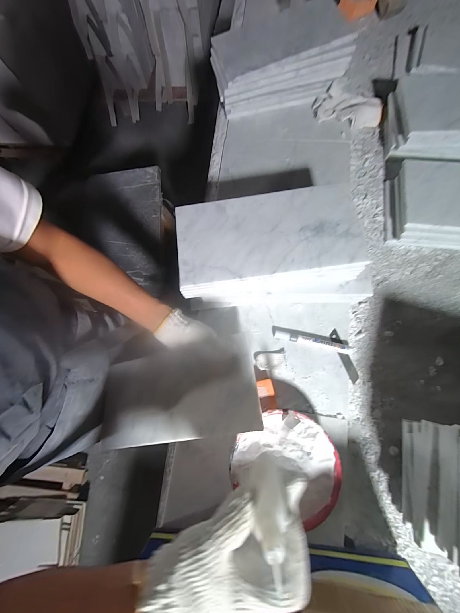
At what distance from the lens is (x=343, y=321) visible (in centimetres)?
42.5

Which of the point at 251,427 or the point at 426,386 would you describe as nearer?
the point at 251,427

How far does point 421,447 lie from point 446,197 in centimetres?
46.3

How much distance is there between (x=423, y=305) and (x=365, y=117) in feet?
1.533

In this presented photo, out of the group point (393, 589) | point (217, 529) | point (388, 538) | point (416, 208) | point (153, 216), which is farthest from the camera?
point (153, 216)

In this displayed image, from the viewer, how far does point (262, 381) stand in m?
0.386

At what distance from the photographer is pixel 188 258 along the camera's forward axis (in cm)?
36.2

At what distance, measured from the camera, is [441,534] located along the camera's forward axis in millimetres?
279

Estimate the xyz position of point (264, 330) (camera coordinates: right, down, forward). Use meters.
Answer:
(0.069, 0.048, 0.433)

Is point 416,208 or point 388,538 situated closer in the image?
point 388,538

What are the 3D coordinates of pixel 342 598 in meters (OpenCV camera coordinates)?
(0.141, 0.368, 0.268)

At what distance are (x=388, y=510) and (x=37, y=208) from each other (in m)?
0.692

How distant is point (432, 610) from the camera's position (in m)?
0.267

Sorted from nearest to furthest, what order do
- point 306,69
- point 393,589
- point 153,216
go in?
point 393,589, point 306,69, point 153,216

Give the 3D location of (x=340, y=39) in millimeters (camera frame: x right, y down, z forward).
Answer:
(253, -612, 490)

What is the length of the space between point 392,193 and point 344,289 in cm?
28.0

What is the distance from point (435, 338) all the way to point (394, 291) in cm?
11.5

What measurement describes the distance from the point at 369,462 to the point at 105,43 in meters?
2.395

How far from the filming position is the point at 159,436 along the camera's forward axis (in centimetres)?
35.2

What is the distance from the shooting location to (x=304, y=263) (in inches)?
13.48

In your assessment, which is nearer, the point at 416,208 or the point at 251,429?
the point at 251,429

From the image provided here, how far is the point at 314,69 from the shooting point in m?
0.507

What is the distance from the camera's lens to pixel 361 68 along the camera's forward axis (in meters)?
0.573
